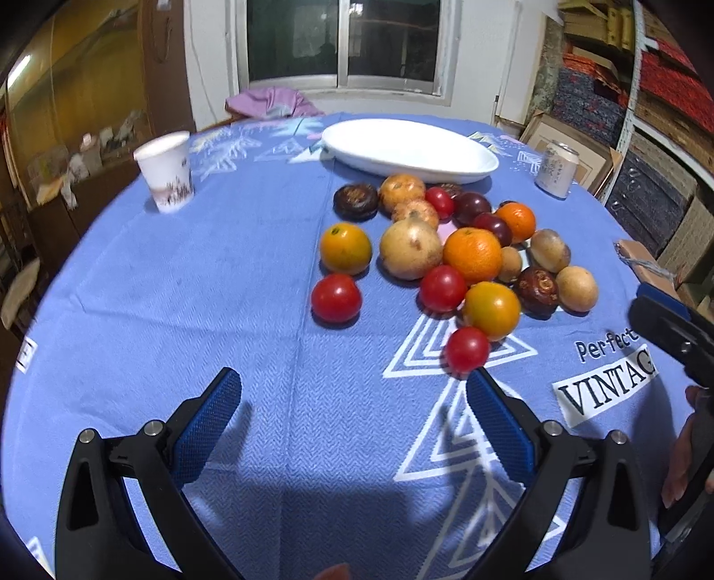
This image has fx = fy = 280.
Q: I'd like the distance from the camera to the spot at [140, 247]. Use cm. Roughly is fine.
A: approximately 22 centimeters
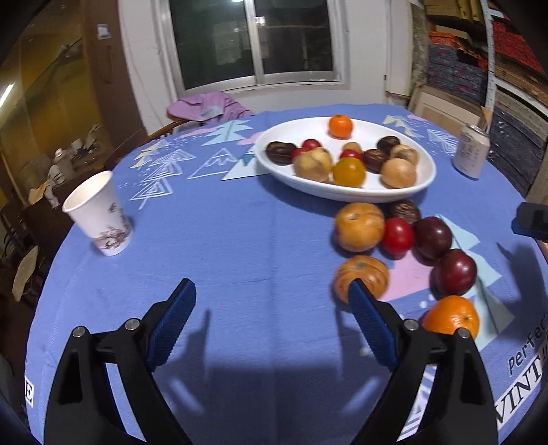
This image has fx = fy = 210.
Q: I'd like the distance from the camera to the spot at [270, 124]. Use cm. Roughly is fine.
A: approximately 42 centimeters
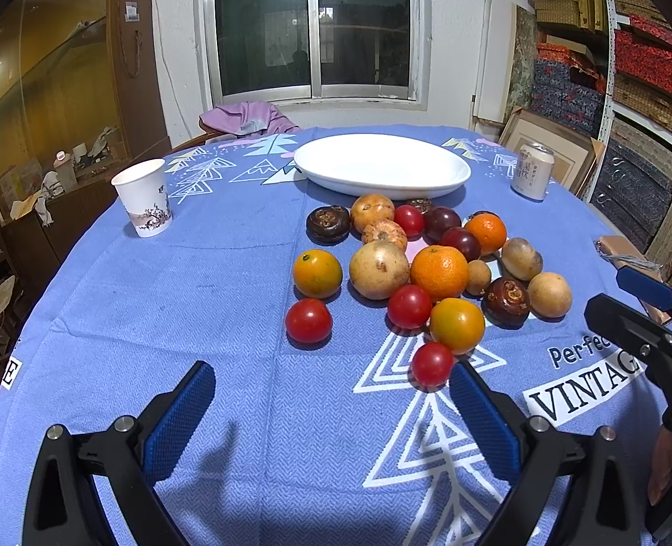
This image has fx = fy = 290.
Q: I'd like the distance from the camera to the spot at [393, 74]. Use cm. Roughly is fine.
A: approximately 129 centimeters
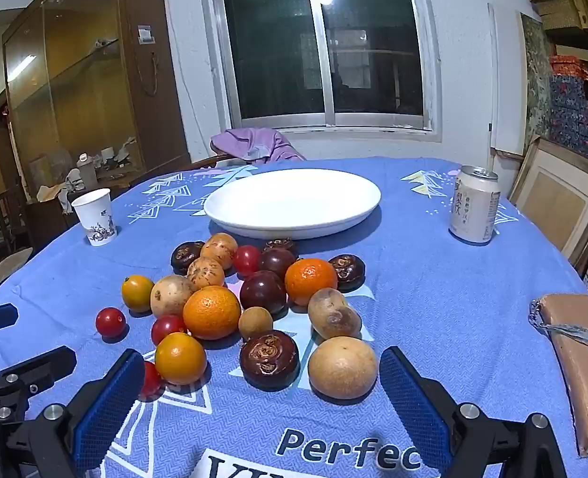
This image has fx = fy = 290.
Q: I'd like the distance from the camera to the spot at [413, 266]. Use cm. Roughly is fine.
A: approximately 30 centimeters
